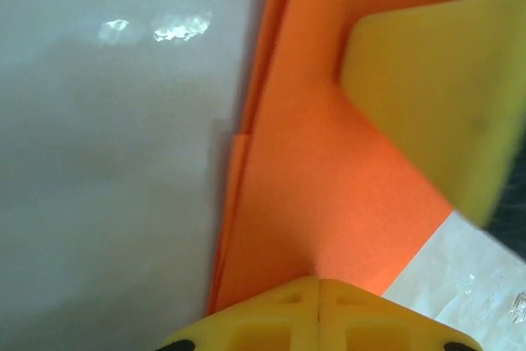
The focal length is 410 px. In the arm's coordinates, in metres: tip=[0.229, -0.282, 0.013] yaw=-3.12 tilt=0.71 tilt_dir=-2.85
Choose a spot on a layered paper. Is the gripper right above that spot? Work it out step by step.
Layered paper: at (333, 180)
Where the gripper would land: (314, 294)
Error right in the picture ≈ 0.006 m
Error up in the picture ≈ 0.028 m
Picture right, in the arm's axes = (cos(yaw), sin(yaw)) = (cos(-3.12), sin(-3.12)) = (-1.000, -0.022)
Picture up, in the arm's axes = (-sin(yaw), cos(yaw)) = (0.022, -1.000)
Move = error right × picture right + error up × picture up = 0.006 × (-1.000, -0.022) + 0.028 × (0.022, -1.000) = (-0.005, -0.028) m
Target = tip + move = (0.229, -0.282) + (-0.005, -0.028) = (0.224, -0.310) m
Distance to move = √((-0.005)² + (-0.028)²) = 0.028 m
Lined up (within 0.02 m)? 0.028 ≥ 0.02, so no
